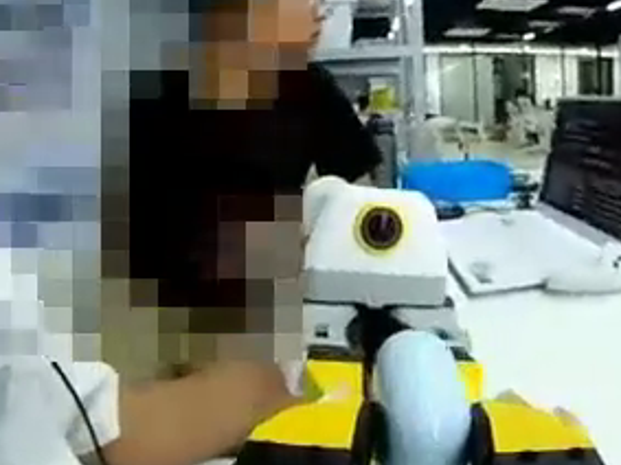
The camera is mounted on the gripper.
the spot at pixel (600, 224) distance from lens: 24 inches
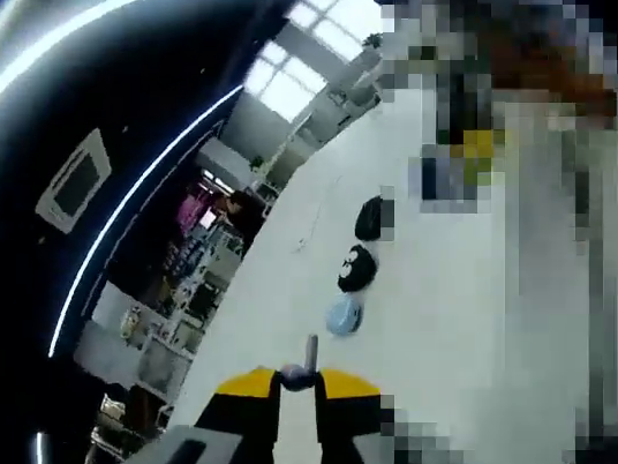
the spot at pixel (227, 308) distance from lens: 35 inches
